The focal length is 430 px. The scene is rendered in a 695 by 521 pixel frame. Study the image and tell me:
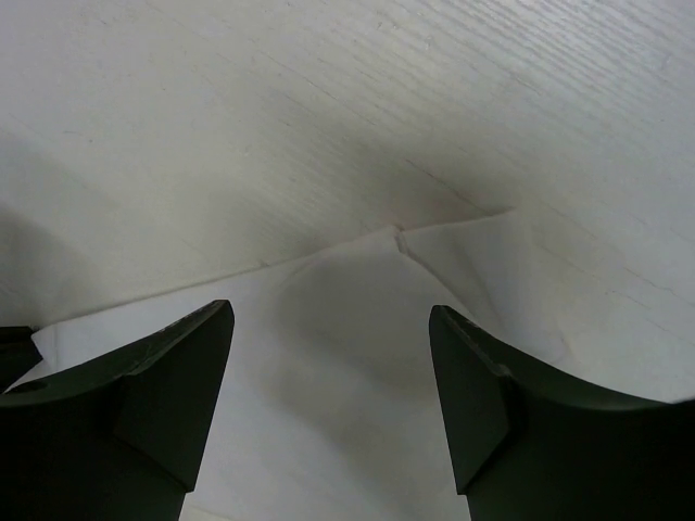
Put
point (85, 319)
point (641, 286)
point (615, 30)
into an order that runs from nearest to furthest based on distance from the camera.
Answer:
1. point (615, 30)
2. point (641, 286)
3. point (85, 319)

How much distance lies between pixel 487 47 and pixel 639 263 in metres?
0.10

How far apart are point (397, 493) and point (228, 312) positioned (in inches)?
6.22

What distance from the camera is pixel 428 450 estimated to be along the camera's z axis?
222 millimetres

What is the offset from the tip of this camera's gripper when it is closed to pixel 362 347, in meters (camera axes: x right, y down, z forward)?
(0.013, 0.023, 0.060)

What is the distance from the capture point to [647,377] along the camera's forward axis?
178mm

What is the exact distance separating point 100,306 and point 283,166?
151 millimetres

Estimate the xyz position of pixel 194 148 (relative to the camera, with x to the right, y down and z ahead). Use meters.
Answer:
(-0.071, -0.055, 0.195)

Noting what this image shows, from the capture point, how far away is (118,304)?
0.24m

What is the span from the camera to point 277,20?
0.16 metres

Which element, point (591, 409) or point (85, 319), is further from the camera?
point (85, 319)

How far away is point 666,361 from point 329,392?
15.2cm

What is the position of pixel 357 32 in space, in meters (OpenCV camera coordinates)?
(0.004, -0.088, 0.158)

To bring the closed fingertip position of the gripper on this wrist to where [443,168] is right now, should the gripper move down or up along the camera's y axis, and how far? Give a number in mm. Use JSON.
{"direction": "up", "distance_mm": 56}

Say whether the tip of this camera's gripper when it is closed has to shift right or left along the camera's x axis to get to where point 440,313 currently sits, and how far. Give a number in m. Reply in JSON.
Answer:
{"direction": "right", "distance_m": 0.036}

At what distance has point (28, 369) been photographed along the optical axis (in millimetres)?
278

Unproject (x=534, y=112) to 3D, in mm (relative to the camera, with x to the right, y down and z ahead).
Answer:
(68, -56, 153)

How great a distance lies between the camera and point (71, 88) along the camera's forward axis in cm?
20.0

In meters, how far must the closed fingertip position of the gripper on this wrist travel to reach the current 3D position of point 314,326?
0.07

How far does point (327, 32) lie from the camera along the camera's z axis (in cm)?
16.1

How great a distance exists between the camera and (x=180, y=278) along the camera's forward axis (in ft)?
0.74

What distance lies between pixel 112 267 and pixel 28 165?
68 mm

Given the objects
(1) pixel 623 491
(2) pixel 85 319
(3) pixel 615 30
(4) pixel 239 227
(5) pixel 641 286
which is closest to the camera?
(1) pixel 623 491

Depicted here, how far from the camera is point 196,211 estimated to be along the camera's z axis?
0.21 meters

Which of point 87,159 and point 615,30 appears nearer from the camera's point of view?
point 615,30

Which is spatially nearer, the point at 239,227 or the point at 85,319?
the point at 239,227

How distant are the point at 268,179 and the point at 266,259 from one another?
0.04 m
